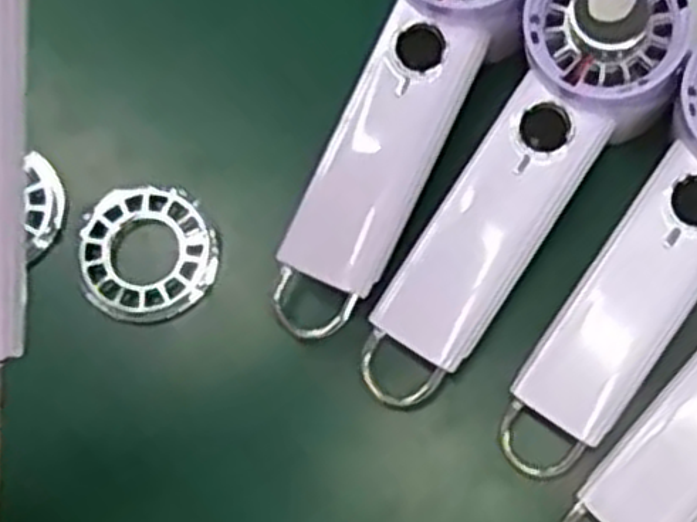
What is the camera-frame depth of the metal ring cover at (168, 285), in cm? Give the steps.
Edges: (77, 254), (220, 254)
True span parallel to the image plane ≈ 6.0 cm
Apparent span = 220 − 77 = 143 px
Focal length ≈ 990 px
Distance = focal length × true span / apparent span = 990 × 6.0 / 143 = 41.5 cm
